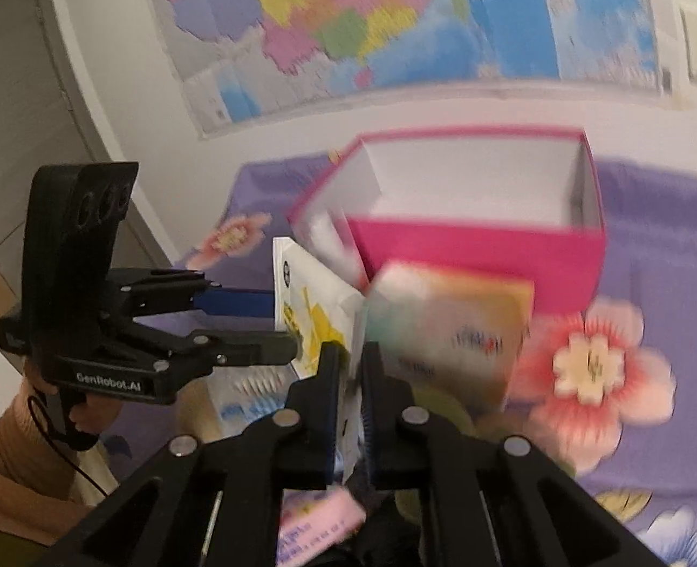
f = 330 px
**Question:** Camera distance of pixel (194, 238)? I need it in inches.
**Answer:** I'd estimate 48 in.

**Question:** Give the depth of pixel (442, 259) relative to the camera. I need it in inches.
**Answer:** I'd say 10 in.

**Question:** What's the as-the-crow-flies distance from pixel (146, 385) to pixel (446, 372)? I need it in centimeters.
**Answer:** Best guess: 17 cm.

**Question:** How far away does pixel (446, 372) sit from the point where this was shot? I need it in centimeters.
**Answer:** Close to 20 cm.

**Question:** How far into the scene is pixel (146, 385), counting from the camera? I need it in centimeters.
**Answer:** About 12 cm from the camera.

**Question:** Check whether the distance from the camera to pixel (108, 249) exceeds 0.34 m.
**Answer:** Nope

